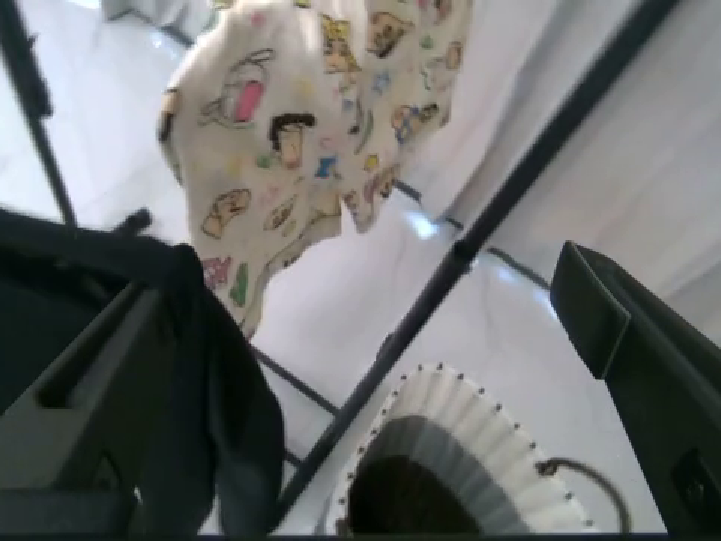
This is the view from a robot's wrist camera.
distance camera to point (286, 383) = 1.126 m
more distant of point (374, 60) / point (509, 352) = point (509, 352)
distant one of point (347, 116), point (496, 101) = point (496, 101)
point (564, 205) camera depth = 1.253 m
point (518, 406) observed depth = 1.262 m
